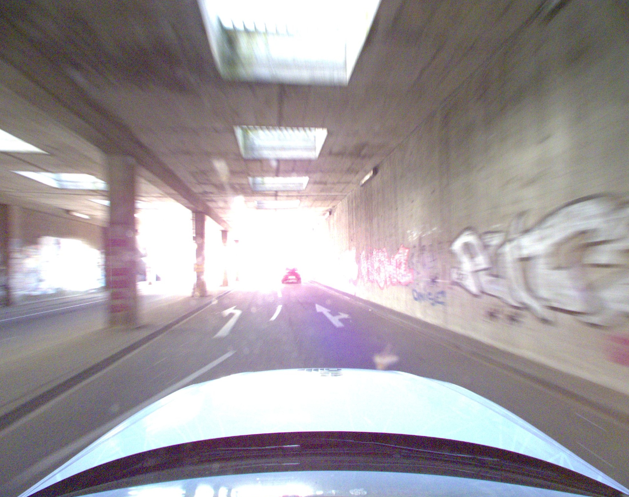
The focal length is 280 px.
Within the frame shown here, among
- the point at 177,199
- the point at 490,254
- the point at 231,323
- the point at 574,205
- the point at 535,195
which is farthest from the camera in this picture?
the point at 177,199

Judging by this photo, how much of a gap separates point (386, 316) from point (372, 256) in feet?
9.67

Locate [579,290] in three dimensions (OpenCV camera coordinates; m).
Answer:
(3.33, 0.53, 3.45)

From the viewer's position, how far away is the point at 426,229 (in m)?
6.88

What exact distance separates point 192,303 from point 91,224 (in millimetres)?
12173

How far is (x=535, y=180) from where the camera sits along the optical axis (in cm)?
405

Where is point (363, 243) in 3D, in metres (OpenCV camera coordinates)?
(2.05, -0.17, 11.52)

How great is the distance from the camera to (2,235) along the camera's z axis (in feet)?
40.1

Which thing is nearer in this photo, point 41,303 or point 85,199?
point 85,199

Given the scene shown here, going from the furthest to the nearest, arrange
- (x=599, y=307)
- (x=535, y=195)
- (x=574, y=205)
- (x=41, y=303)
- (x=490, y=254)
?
(x=41, y=303)
(x=490, y=254)
(x=535, y=195)
(x=574, y=205)
(x=599, y=307)

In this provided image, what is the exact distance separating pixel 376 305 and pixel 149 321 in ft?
23.9

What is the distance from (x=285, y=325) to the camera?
743cm

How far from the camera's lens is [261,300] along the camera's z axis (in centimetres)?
1282

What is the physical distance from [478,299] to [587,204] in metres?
2.27

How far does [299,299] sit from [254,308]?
3.01 meters

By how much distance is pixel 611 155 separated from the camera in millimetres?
3147

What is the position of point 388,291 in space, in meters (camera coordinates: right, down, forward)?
(2.48, 1.44, 9.19)

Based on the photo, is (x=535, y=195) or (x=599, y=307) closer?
(x=599, y=307)

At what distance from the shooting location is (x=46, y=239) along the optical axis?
47.9 feet

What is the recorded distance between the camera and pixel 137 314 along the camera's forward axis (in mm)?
6744

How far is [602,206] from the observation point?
3216mm

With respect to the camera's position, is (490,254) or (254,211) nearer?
(490,254)

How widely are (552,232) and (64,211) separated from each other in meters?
21.0
